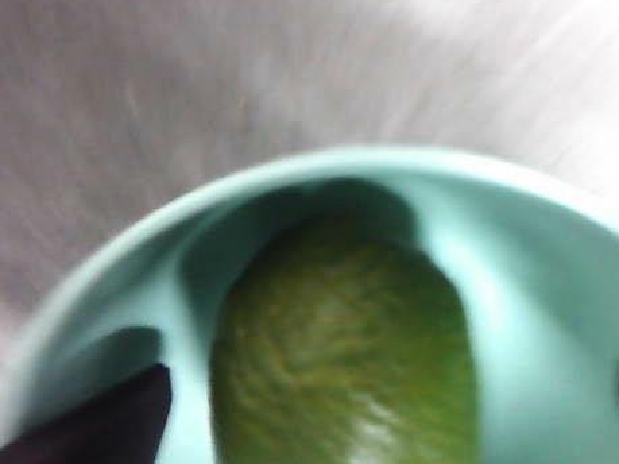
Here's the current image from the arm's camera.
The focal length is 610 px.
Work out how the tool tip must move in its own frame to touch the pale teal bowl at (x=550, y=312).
right 4 centimetres; up 0 centimetres; forward 3 centimetres

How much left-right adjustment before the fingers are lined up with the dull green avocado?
left 1 centimetre

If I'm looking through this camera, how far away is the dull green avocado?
11 centimetres

